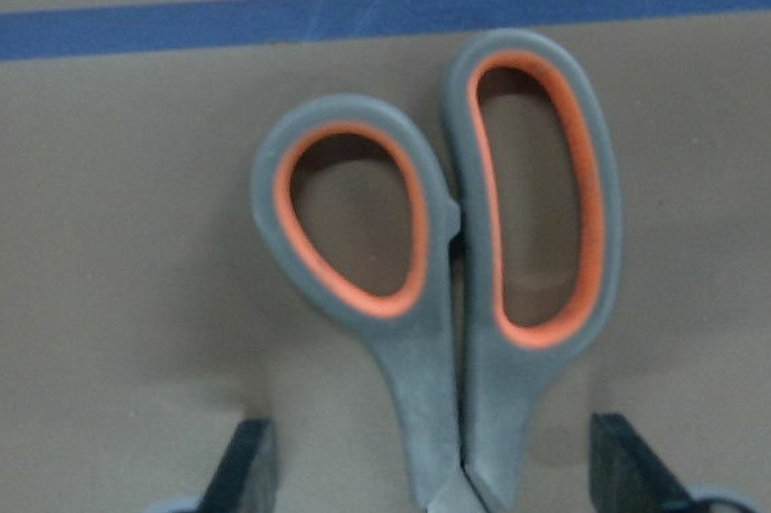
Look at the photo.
With pixel columns counted from the left edge, is the centre column minus the handle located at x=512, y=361's column positive or negative? Answer: negative
If the image is revealed gradually from the bottom up, which of the handle or the scissors appears first? Answer: the scissors
If the photo were rotated 90 degrees clockwise, which would be further right: the scissors or the handle? Answer: the handle
